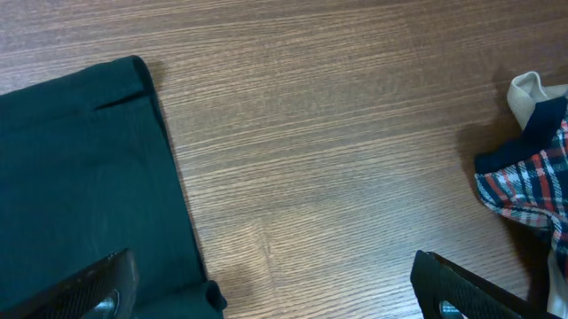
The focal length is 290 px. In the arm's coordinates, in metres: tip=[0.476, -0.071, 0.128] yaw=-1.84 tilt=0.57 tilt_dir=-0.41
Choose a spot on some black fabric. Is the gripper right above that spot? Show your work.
Black fabric: at (521, 147)
Going straight down, the gripper lands at: (267, 225)
Error right in the image ≈ 0.197 m
Error up in the image ≈ 0.062 m
Image right, in the arm's axes = (cos(yaw), sin(yaw)) = (cos(-1.84), sin(-1.84)) = (-0.266, -0.964)
Image up, in the arm's axes = (-sin(yaw), cos(yaw)) = (0.964, -0.266)
Move = error right × image right + error up × image up = 0.197 × (-0.266, -0.964) + 0.062 × (0.964, -0.266) = (0.007, -0.206) m
Goal = tip + move = (0.476, -0.071) + (0.007, -0.206) = (0.483, -0.277) m
Length of the move = √(0.007² + (-0.206)²) = 0.206 m
Lined up (within 0.02 m)? 0.206 ≥ 0.02, so no
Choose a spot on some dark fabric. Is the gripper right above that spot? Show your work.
Dark fabric: at (91, 198)
Going straight down, the gripper lands at: (267, 225)
Error right in the image ≈ -0.137 m
Error up in the image ≈ 0.020 m
Image right, in the arm's axes = (cos(yaw), sin(yaw)) = (cos(-1.84), sin(-1.84)) = (-0.266, -0.964)
Image up, in the arm's axes = (-sin(yaw), cos(yaw)) = (0.964, -0.266)
Move = error right × image right + error up × image up = -0.137 × (-0.266, -0.964) + 0.020 × (0.964, -0.266) = (0.056, 0.127) m
Goal = tip + move = (0.476, -0.071) + (0.056, 0.127) = (0.532, 0.056) m
Length of the move = √(0.056² + 0.127²) = 0.139 m
Lined up (within 0.02 m)? 0.139 ≥ 0.02, so no
